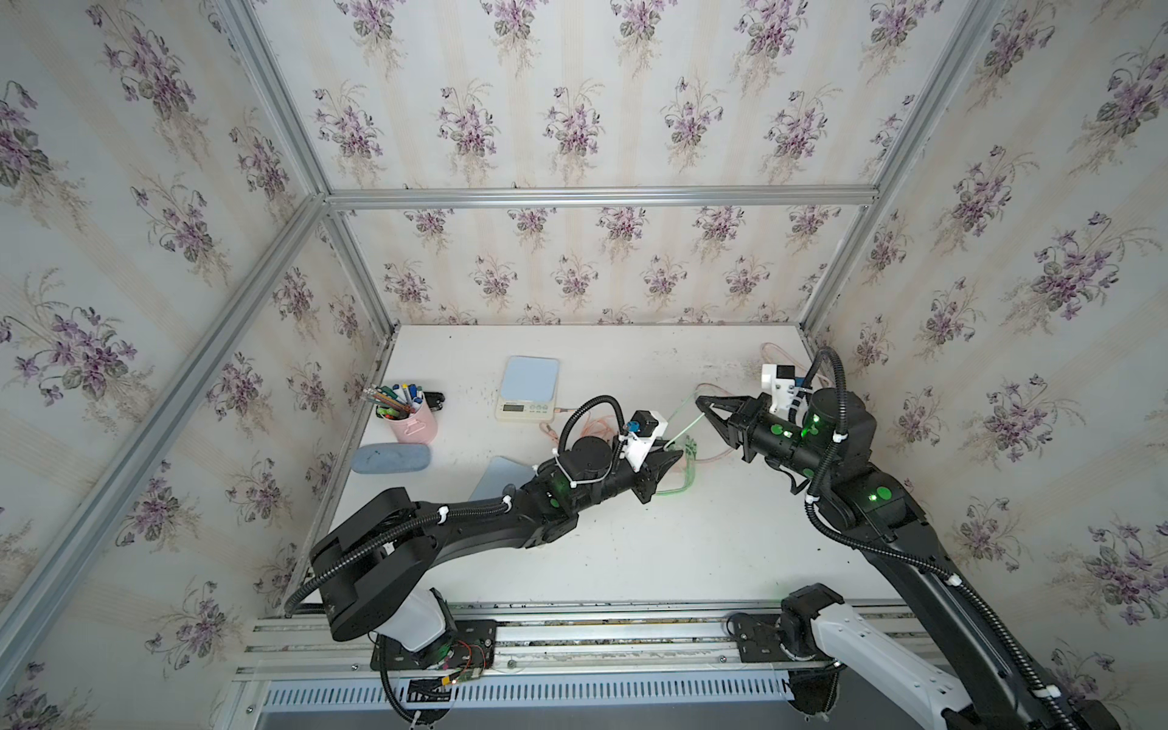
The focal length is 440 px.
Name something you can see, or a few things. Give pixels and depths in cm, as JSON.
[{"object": "aluminium enclosure frame", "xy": [873, 198], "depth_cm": 96.0}, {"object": "coloured pens", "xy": [396, 401], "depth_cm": 94.0}]
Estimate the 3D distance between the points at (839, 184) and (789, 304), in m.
0.339
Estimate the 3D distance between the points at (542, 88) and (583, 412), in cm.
64.3
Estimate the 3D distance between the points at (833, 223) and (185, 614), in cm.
140.0
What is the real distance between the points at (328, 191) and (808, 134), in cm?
99.5
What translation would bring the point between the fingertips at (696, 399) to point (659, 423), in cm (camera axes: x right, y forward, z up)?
-6.2, -3.1, -3.1
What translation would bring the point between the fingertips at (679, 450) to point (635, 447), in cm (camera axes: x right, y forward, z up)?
-8.3, -8.2, 2.0
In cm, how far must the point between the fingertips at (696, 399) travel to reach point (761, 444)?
12.0
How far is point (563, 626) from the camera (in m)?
0.773
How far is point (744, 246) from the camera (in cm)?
109.6
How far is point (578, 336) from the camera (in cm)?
120.5
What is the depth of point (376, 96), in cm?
82.5
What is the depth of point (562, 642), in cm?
75.4
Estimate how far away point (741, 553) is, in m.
0.841
